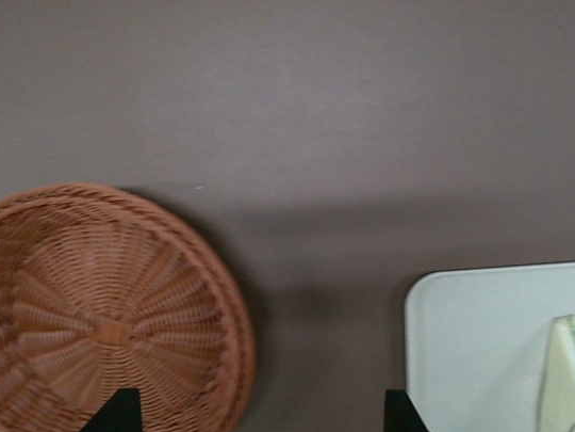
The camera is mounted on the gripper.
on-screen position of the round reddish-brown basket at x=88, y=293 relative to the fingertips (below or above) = above
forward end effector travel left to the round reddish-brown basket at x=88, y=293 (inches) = 9.5
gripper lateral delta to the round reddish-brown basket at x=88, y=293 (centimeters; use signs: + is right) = -19.1
